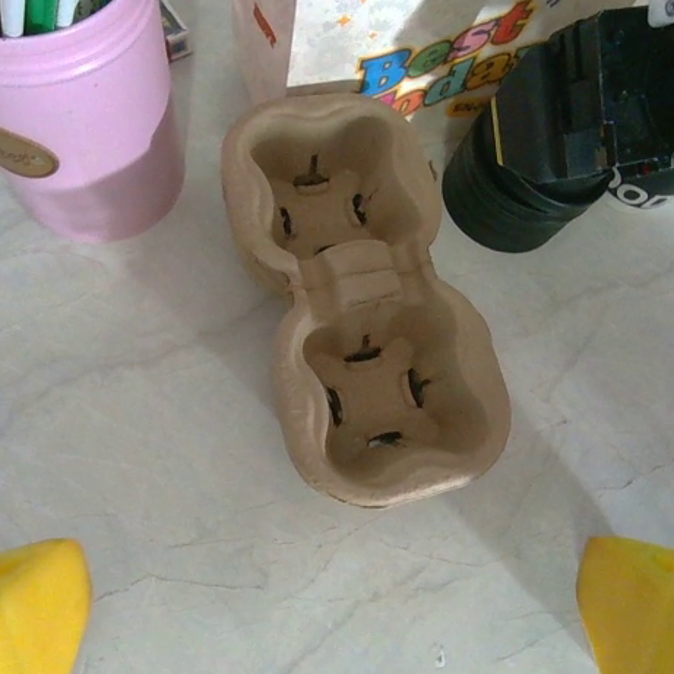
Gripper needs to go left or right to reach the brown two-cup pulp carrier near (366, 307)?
Easy: right.
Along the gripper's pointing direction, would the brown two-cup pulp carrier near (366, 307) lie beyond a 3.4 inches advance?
Yes.
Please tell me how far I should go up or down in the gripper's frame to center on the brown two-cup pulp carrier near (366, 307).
It's 1.3 inches down in the gripper's frame.
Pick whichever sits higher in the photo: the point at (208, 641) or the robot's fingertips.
In the photo, the robot's fingertips appear higher than the point at (208, 641).
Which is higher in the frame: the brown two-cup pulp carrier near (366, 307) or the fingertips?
In the frame, the brown two-cup pulp carrier near (366, 307) appears higher than the fingertips.
